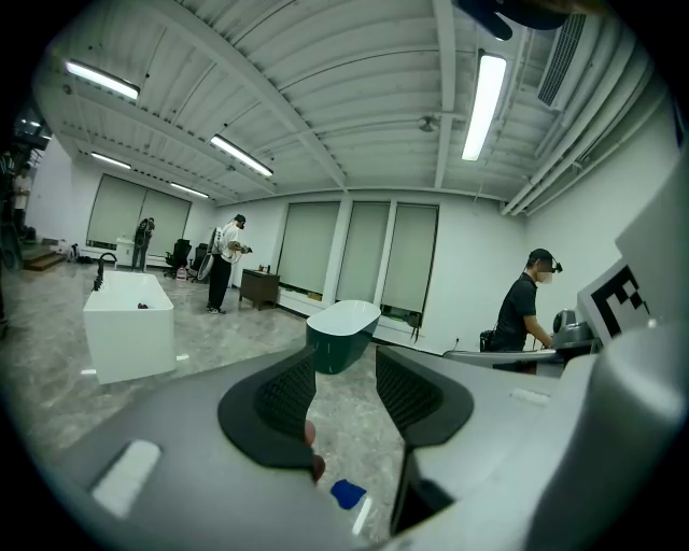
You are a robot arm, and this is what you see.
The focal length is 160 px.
| deeper object, the spot at pixel (317, 264) vs the spot at pixel (214, 202) | The spot at pixel (214, 202). |
| the spot at pixel (301, 150) depth estimate | 2.11m. |
| viewer distance to the spot at pixel (312, 286) | 3.26m. |
| viewer distance to the spot at pixel (343, 375) | 1.55m. |
| the spot at pixel (248, 166) depth from viewpoint | 2.56m. |
| distance camera to the spot at pixel (408, 287) | 2.62m. |
